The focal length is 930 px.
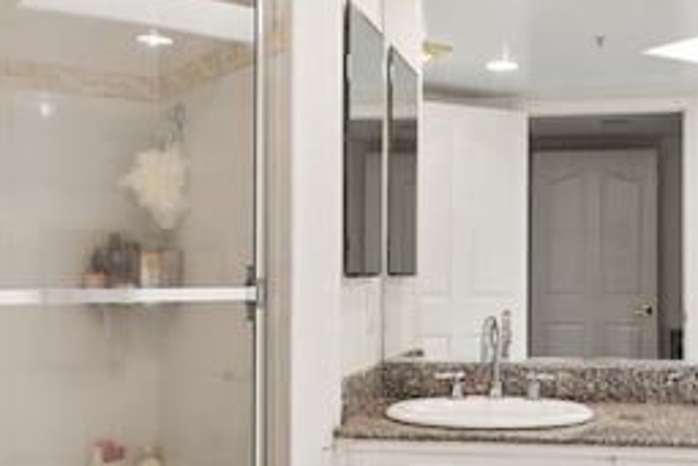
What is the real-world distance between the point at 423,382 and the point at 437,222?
1.51ft

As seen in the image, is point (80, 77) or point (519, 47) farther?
point (519, 47)

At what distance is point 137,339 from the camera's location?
222cm

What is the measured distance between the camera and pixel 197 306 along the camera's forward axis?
221 cm

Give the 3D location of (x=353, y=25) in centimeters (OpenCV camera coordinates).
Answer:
(2, -51, 233)

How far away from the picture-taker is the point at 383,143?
2.55 metres

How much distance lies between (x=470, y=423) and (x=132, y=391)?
2.63ft

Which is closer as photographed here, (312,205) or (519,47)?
(312,205)

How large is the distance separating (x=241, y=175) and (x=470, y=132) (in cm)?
75

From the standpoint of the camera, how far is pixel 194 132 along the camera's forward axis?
2249mm

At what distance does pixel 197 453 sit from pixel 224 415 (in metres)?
0.12

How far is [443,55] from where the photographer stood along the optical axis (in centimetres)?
271

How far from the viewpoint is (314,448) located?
2131mm

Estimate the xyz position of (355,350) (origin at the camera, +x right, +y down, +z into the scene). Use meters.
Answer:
(0.02, 0.31, 2.44)

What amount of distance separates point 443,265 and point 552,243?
1.04ft

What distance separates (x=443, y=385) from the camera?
263cm

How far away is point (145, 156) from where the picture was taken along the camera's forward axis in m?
2.25

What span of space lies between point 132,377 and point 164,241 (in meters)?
0.33

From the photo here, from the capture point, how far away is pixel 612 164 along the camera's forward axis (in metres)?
2.54

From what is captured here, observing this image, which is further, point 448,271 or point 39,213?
point 448,271

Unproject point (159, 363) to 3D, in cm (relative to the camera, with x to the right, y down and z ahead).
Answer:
(-44, 31, 225)
